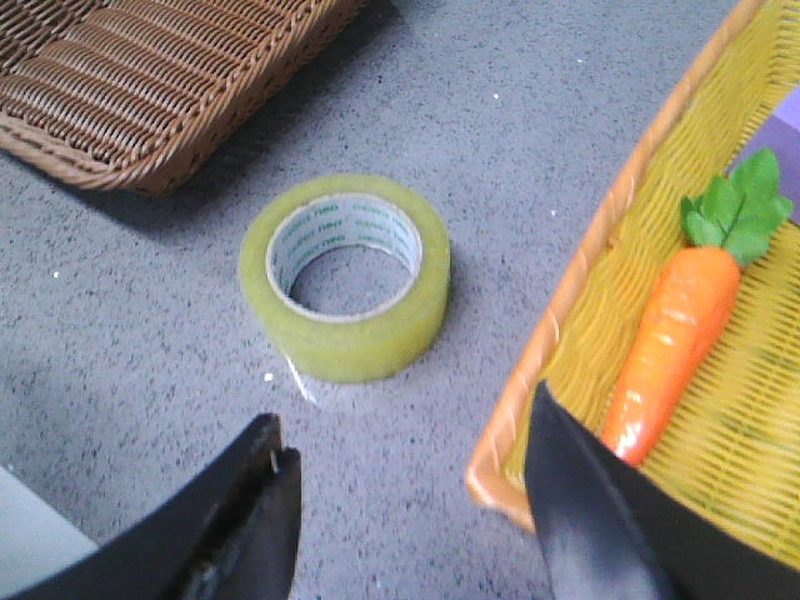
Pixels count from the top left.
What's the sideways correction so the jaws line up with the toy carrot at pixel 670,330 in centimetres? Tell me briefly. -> 12.9 centimeters to the right, more or less.
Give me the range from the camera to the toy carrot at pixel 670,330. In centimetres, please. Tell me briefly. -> Approximately 30.1 centimeters.
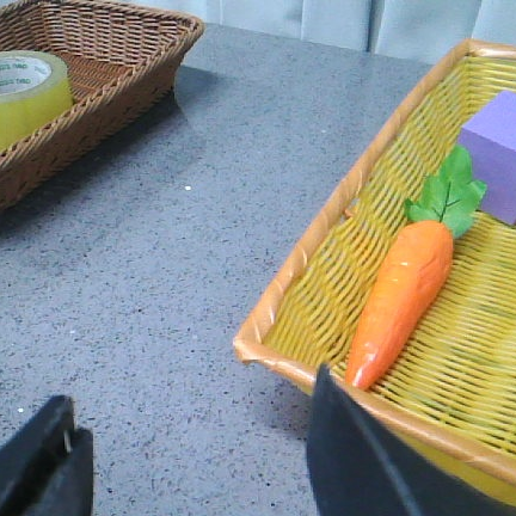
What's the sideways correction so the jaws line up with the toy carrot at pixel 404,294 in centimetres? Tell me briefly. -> 12.4 centimeters to the right, more or less.
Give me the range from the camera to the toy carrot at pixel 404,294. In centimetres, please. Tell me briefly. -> Approximately 34.6 centimeters.
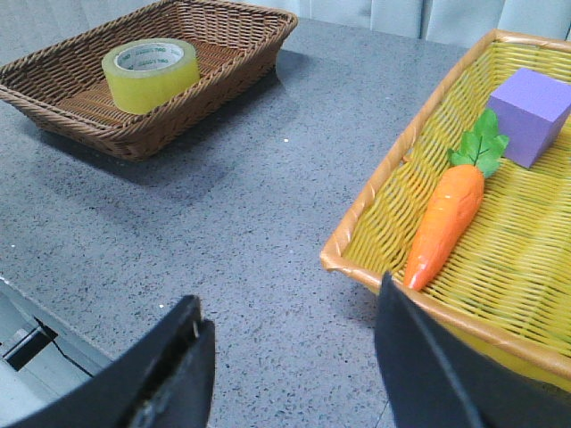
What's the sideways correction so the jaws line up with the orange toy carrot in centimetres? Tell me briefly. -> 12.1 centimeters to the right, more or less.
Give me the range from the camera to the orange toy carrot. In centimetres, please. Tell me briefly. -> Approximately 34.3 centimeters.
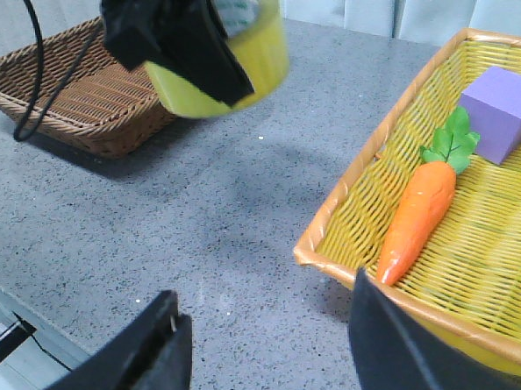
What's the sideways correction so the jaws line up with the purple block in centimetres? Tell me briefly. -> 21.5 centimeters to the right, more or less.
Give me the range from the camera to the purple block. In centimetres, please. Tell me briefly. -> Approximately 39.8 centimeters.
